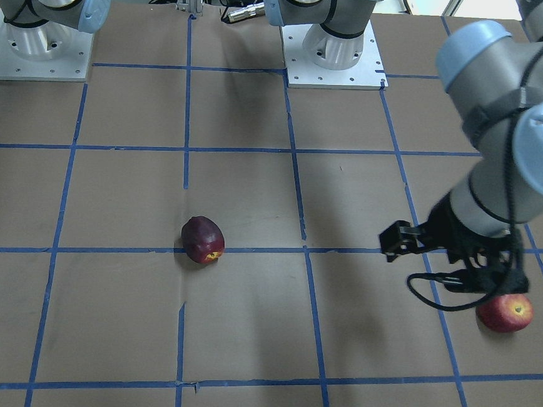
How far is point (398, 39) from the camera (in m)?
1.18
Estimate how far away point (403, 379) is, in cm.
75.1
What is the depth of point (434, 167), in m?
0.98
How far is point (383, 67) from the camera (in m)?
1.12
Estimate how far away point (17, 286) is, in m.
0.80
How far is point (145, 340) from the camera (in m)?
0.77
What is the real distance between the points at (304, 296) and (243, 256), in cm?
13.6
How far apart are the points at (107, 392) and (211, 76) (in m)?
0.73
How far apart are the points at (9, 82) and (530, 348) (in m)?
1.22
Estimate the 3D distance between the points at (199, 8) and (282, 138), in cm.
46.3
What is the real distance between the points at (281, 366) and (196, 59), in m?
0.74
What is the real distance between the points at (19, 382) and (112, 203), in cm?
35.6
